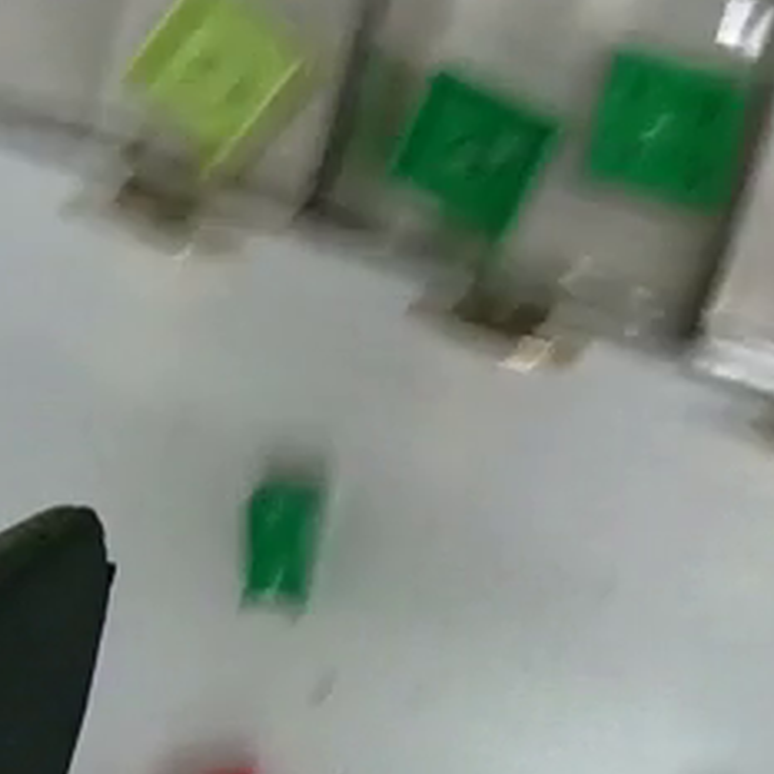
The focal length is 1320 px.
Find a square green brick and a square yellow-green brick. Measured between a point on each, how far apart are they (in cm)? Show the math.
Square green brick: at (476, 147), depth: about 29.2 cm
Square yellow-green brick: at (220, 68), depth: about 29.9 cm
Gap across the image: about 6.2 cm
Depth gap = 29.9 - 29.2 = 0.7 cm
Distance = sqrt(gap across the image^2 + depth gap^2) = sqrt(6.2^2 + 0.7^2) = 6.2 cm
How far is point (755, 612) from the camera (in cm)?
32.2
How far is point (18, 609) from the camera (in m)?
0.124
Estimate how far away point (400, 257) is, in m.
0.321
